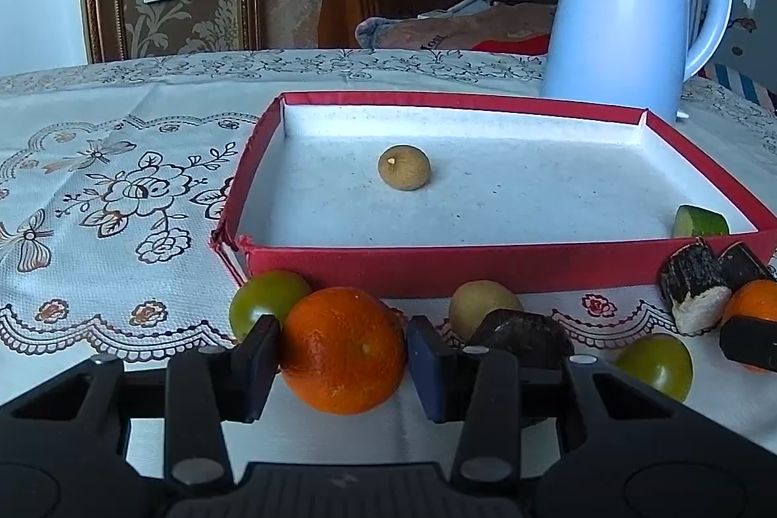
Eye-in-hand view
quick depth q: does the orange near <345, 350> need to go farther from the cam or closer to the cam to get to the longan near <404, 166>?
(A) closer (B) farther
(B) farther
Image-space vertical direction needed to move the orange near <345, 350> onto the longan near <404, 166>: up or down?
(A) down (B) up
(B) up
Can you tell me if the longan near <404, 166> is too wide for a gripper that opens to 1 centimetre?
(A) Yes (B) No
(A) Yes
